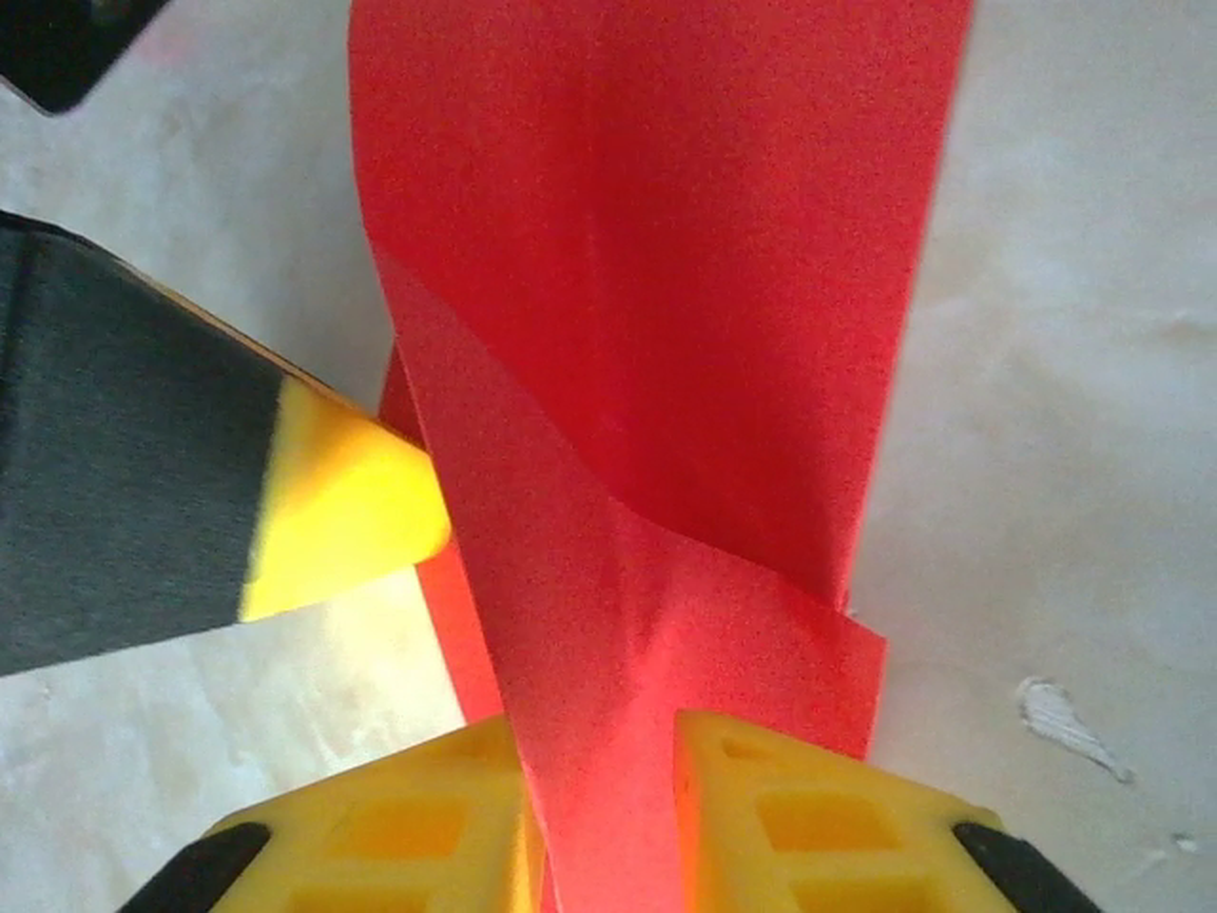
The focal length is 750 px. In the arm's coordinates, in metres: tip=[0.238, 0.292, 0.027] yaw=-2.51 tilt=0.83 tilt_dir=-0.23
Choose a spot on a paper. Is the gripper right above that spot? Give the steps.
Paper: at (628, 381)
Spot straight below the gripper: (645, 736)
Gap right in the image ≈ -0.008 m
Gap up in the image ≈ 0.052 m
Image right, in the arm's axes = (cos(yaw), sin(yaw)) = (cos(-2.51), sin(-2.51)) = (-0.807, -0.590)
Image up, in the arm's axes = (-sin(yaw), cos(yaw)) = (0.590, -0.807)
Move = gap right * image right + gap up * image up = -0.008 * (-0.807, -0.590) + 0.052 * (0.590, -0.807) = (0.037, -0.037) m
Target = tip + move = (0.238, 0.292) + (0.037, -0.037) = (0.275, 0.255) m
Length of the move = sqrt(0.037^2 + (-0.037)^2) = 0.052 m
Lined up (within 0.02 m)? 0.052 >= 0.02, so no
